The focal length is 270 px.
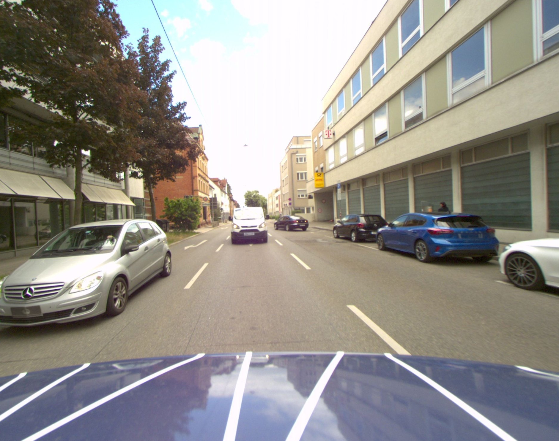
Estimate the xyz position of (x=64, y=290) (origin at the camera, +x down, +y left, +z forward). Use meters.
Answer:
(1.00, 3.07, 3.53)

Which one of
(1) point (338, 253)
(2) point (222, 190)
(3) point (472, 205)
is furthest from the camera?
(2) point (222, 190)

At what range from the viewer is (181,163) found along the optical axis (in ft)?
55.6

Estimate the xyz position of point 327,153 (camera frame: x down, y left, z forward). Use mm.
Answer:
(-7166, -4837, 29578)

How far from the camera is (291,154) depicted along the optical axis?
43.0m

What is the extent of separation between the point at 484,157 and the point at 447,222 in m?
5.90

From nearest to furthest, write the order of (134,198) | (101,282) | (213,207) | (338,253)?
(101,282)
(338,253)
(134,198)
(213,207)

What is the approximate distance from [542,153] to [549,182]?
95 centimetres

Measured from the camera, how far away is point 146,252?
18.5ft

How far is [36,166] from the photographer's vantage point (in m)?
12.5

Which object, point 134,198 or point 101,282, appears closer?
point 101,282

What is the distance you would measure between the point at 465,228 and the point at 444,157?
7576 mm

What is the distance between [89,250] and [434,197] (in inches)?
602

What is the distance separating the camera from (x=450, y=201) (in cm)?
1367

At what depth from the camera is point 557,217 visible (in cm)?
941

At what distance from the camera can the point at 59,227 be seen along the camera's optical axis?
14.3 metres

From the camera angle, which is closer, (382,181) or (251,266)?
(251,266)

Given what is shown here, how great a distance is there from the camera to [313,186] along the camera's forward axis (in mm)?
35695

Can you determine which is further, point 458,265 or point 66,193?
point 66,193

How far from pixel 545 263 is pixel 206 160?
43175mm

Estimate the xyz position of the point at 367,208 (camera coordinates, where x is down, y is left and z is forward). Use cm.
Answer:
(-98, -681, 2250)

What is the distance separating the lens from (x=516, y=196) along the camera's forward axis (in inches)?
417

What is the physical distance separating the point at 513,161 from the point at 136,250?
12.6 m
